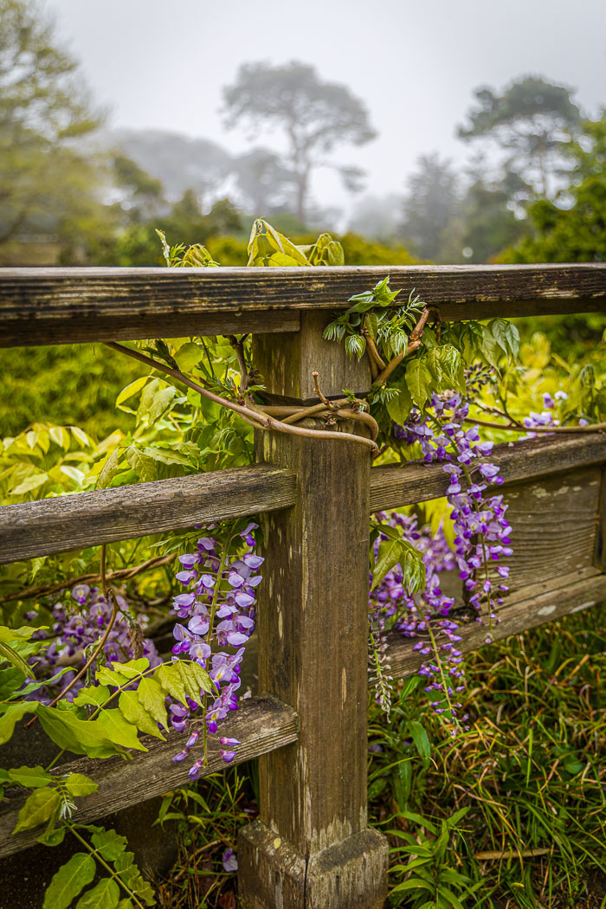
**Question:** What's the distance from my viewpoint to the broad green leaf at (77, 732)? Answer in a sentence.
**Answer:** The estimated depth of the broad green leaf at (77, 732) from the camera is 86.3 cm.

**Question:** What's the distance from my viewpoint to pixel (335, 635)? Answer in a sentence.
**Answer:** The estimated depth of pixel (335, 635) from the camera is 103.4 cm.

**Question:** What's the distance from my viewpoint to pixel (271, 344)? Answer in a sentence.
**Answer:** The estimated depth of pixel (271, 344) from the camera is 98.4 cm.

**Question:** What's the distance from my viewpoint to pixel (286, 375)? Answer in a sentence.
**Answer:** The estimated depth of pixel (286, 375) from the camera is 96.5 cm.

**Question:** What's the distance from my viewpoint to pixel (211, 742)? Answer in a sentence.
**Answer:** The estimated depth of pixel (211, 742) from the camera is 100.4 cm.

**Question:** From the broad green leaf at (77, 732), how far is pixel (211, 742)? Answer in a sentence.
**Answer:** In the real scene, the broad green leaf at (77, 732) and pixel (211, 742) are separated by 18.8 cm, point to point.

